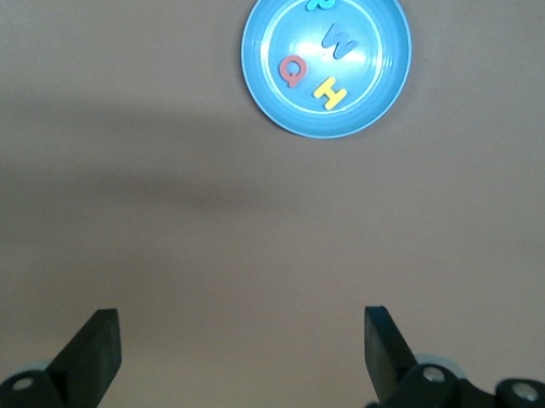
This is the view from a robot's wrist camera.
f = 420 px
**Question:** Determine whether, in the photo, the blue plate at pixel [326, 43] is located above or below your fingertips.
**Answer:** Above

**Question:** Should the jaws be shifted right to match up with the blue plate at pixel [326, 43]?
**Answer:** Yes

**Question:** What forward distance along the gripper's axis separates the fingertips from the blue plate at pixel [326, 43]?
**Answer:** Approx. 351mm

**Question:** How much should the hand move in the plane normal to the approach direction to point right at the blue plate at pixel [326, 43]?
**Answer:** Right by 81mm; up by 160mm

